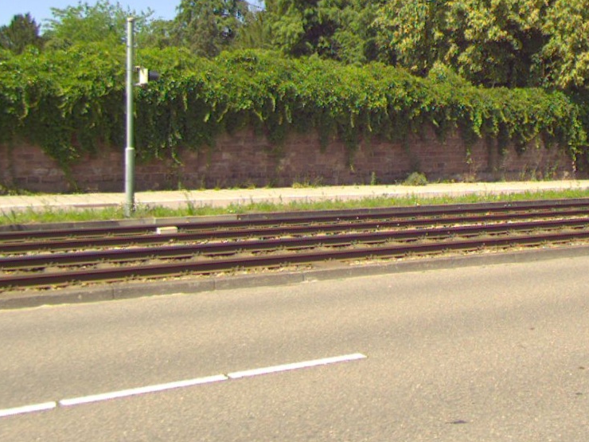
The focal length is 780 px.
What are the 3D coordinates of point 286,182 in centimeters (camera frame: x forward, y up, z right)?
(2075, 97, -17)

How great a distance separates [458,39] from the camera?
28.7 meters

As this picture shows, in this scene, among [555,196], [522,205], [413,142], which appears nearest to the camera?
[522,205]

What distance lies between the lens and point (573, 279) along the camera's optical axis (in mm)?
7893

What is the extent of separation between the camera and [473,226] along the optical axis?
13.2 meters

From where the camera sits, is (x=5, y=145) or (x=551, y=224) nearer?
(x=551, y=224)

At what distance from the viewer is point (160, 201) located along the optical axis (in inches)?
613

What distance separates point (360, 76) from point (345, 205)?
6.84 metres

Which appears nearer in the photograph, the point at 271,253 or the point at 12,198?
the point at 271,253

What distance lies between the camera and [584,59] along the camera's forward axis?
25.3 meters

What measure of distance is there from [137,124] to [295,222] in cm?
767

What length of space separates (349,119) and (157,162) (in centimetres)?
557

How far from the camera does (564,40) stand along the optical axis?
1016 inches

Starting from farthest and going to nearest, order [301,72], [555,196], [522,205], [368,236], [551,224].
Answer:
[301,72], [555,196], [522,205], [551,224], [368,236]

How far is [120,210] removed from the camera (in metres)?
14.8

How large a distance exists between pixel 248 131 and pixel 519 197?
24.4 feet

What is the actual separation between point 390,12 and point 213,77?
11.5 metres

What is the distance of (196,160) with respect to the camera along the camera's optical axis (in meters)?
20.9

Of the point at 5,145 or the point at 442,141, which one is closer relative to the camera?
the point at 5,145

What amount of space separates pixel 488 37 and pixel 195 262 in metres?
20.7

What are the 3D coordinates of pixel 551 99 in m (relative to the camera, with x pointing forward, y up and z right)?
(25.76, 3.91, 8.80)

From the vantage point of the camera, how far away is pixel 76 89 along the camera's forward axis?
18.7 meters

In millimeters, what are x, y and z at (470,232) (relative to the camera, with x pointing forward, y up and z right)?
(11420, -171, 2593)
